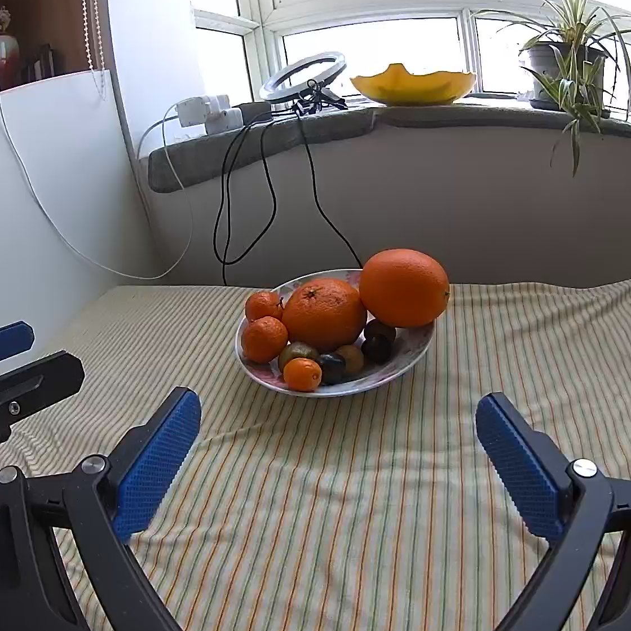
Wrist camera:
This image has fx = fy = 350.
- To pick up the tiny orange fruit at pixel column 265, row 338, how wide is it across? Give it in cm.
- I'd put it at 4.0 centimetres.
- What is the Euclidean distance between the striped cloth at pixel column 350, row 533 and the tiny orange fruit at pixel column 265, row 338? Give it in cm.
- About 15.9 centimetres.
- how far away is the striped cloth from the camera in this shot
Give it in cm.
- Approximately 17.3 centimetres.
